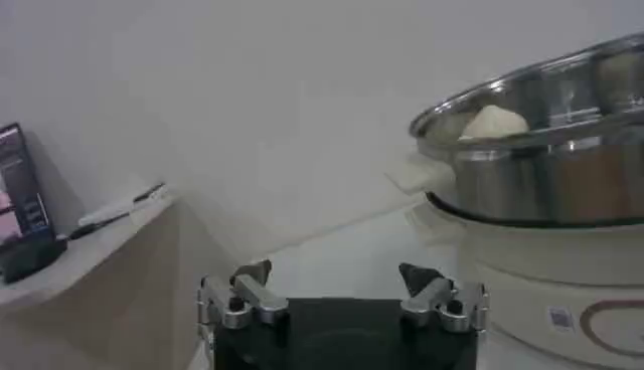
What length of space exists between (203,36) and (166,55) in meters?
0.09

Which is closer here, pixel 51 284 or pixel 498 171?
pixel 498 171

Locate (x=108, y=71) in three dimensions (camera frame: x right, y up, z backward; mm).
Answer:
(-425, 228, -661)

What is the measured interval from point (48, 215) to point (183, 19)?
1.621ft

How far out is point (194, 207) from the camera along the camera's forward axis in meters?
0.75

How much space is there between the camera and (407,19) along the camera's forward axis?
0.60m

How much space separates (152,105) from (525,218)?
2.251 ft

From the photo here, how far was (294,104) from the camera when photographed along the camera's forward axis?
0.66 meters

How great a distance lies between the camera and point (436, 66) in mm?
622

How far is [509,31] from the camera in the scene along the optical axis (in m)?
0.59

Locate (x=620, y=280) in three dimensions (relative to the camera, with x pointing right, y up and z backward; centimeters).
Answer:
(20.6, -6.5, -22.7)

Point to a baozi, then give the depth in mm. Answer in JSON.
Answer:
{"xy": [492, 123], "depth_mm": 395}

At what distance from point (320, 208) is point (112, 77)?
0.50m

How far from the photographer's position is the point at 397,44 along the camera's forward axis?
614 mm

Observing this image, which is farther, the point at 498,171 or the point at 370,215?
the point at 370,215

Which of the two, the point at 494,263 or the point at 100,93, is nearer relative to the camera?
the point at 494,263

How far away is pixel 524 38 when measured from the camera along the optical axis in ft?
1.96

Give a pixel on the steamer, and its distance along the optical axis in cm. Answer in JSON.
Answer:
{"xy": [538, 175], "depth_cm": 21.9}

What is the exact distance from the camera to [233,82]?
655 mm
